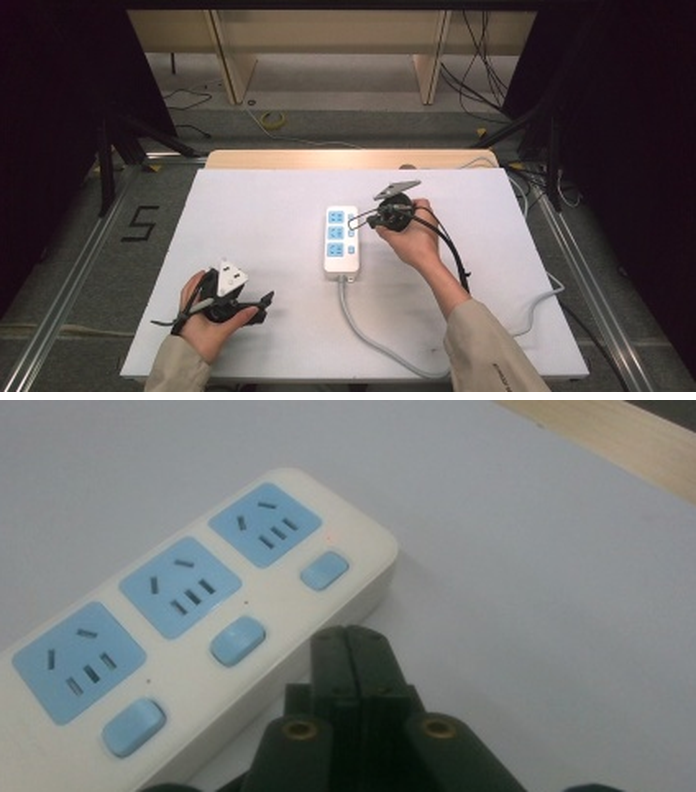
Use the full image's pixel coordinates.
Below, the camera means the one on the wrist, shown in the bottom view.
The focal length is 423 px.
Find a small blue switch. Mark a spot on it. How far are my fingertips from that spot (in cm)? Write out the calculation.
Where the fingertips would meet: at (340, 657), depth: about 11.2 cm
Small blue switch: at (237, 641), depth: about 14.1 cm
Forward = object depth - fingertip depth = 14.1 - 11.2 = 2.9 cm
Right of the fingertips: about -3.2 cm
Down from the fingertips: about -0.4 cm
Distance = sqrt(forward^2 + right^2 + down^2) = sqrt(2.9^2 + (-3.2)^2 + (-0.4)^2) = 4.3 cm
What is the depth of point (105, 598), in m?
0.151
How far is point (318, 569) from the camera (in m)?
0.157
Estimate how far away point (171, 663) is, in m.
0.139
